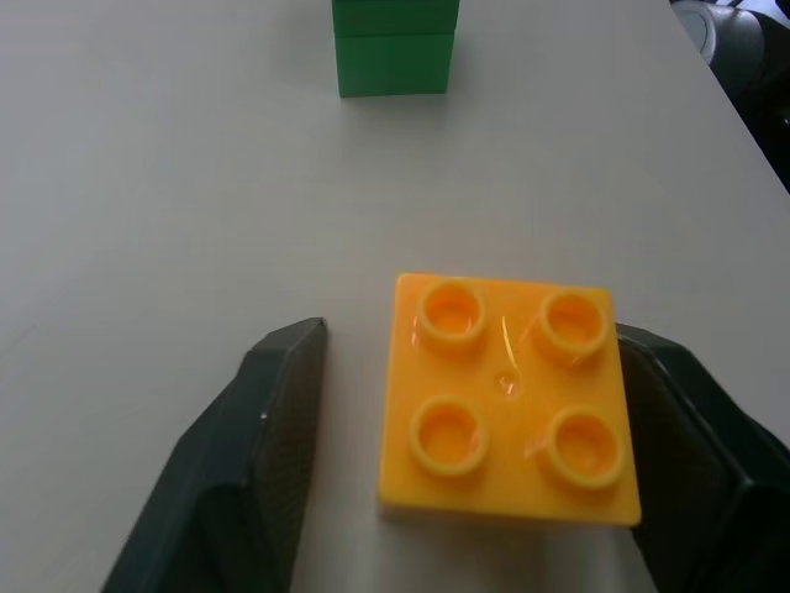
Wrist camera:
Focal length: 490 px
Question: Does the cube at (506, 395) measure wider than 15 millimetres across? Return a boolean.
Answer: True

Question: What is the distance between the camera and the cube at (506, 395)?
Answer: ~74 millimetres.

